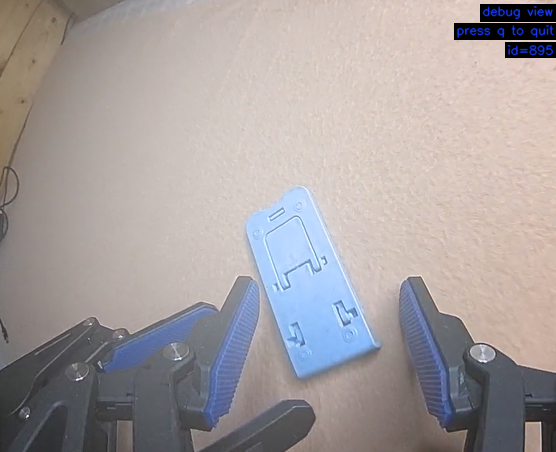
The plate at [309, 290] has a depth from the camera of 13.8 cm.
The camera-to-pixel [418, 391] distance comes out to 11.3 cm.
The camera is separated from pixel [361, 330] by 12.2 cm.
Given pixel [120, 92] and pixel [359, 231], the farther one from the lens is pixel [120, 92].
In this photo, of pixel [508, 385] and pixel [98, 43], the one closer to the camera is pixel [508, 385].
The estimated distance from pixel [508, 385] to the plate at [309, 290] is 8.8 cm.
